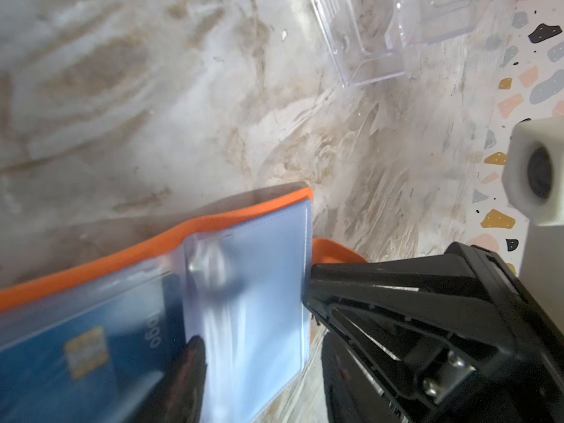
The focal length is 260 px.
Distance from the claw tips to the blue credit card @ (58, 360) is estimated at 60 millimetres.
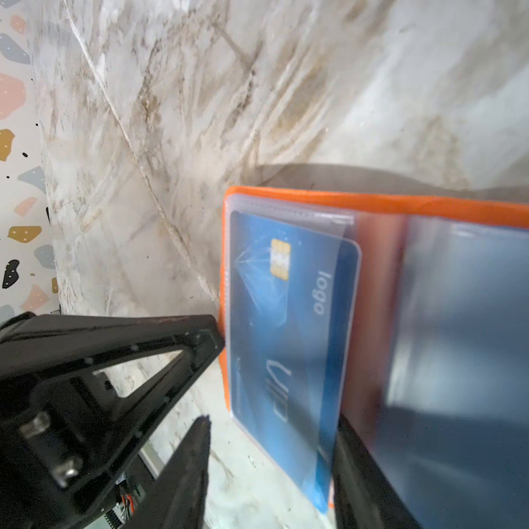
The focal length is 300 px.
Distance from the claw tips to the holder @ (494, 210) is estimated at 84 millimetres.
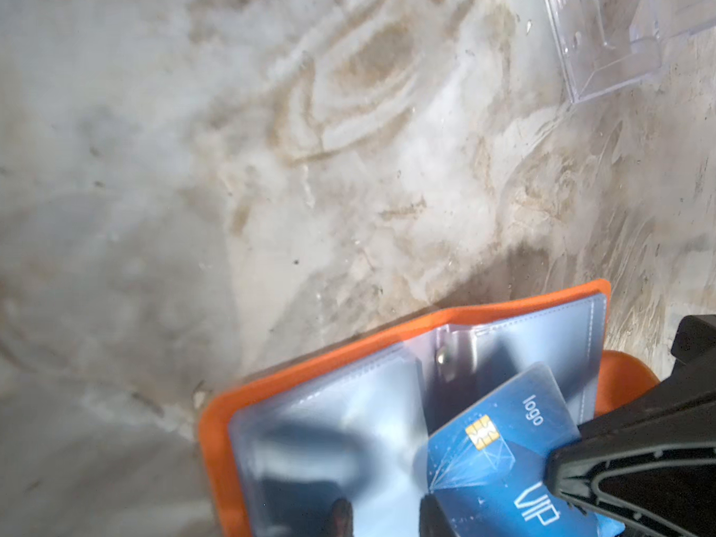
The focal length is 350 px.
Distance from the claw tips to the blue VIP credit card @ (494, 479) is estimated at 45 millimetres.
